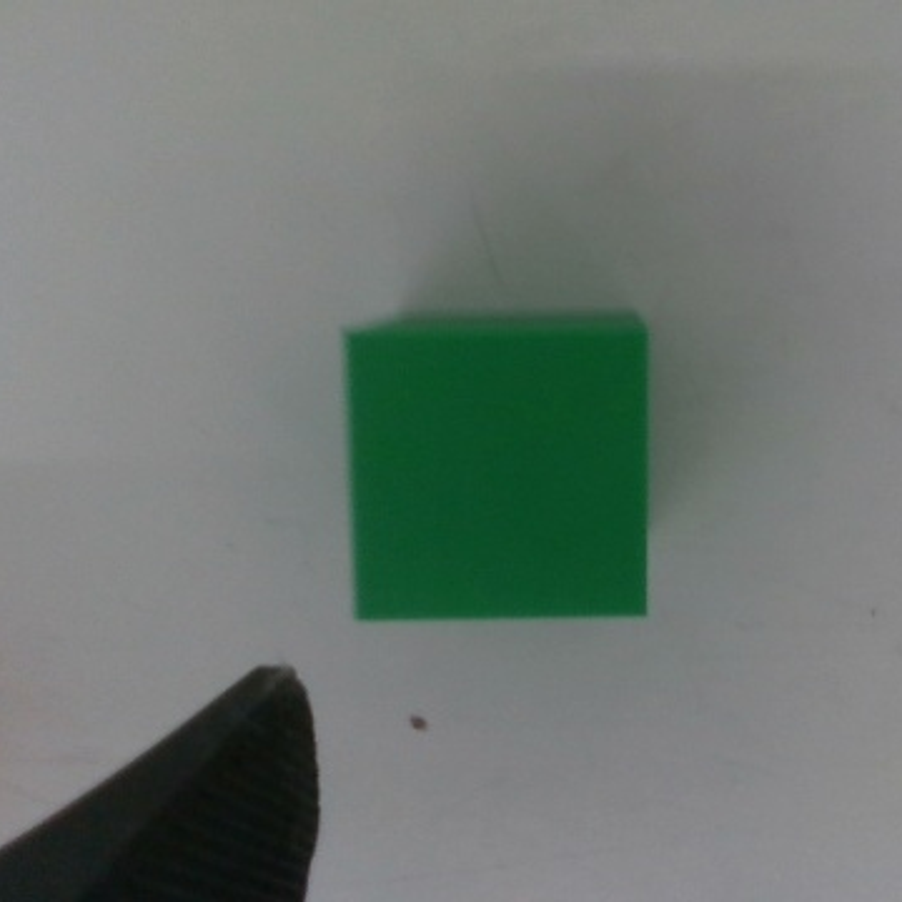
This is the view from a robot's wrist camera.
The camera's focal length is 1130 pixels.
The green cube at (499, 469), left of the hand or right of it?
left

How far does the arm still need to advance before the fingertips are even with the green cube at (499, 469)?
8.3 centimetres

